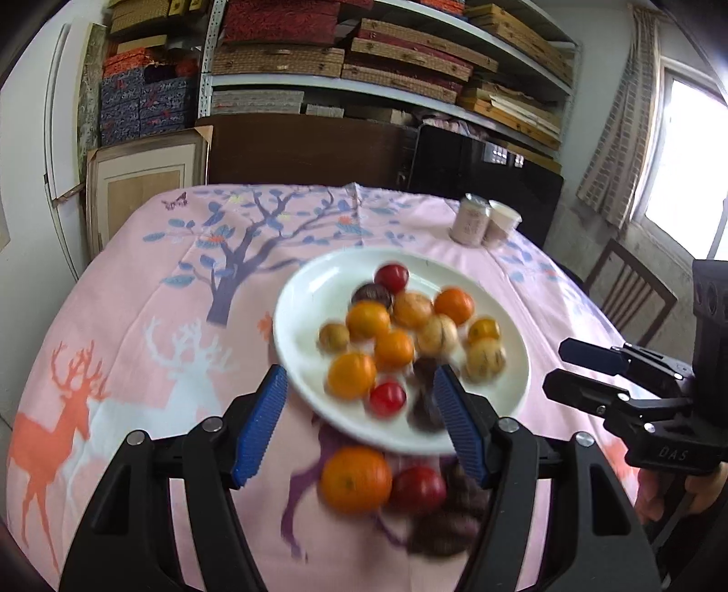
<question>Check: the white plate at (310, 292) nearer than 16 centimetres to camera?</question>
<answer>no</answer>
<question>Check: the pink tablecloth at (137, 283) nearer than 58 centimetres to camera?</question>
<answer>yes</answer>
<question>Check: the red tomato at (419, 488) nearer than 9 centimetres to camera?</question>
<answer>no</answer>
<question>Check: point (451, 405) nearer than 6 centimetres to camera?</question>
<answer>no</answer>
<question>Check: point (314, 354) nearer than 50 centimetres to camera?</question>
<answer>yes</answer>
